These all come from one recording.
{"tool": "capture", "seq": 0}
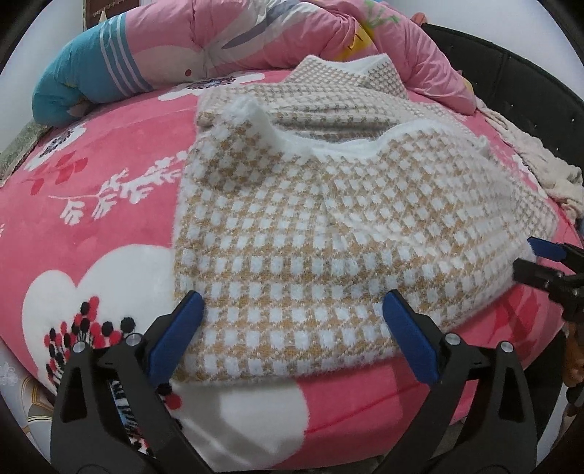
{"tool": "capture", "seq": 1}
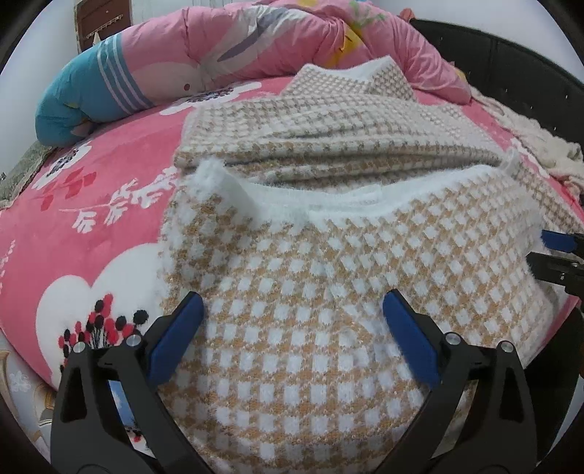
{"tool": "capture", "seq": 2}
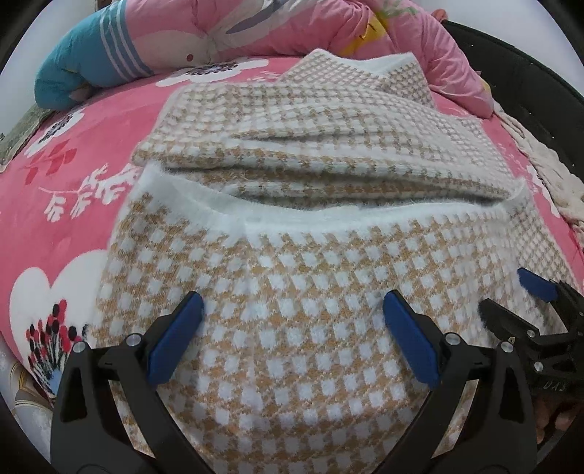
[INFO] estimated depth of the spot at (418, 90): 25.3 cm.
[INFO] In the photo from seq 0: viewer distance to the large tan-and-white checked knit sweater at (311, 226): 12.0 cm.
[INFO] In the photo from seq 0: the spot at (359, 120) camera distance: 19.6 cm.
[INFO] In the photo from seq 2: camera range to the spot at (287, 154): 13.1 cm.
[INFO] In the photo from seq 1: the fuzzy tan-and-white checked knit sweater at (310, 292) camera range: 11.7 cm.
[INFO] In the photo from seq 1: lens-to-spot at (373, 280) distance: 11.9 cm.
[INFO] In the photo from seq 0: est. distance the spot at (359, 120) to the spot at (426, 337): 20.1 cm.
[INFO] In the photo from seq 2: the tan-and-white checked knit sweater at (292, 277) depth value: 10.5 cm.
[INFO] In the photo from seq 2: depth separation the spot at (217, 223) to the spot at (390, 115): 5.2 cm.
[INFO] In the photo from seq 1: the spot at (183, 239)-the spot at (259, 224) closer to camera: The spot at (183, 239).
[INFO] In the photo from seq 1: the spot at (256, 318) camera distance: 10.7 cm.
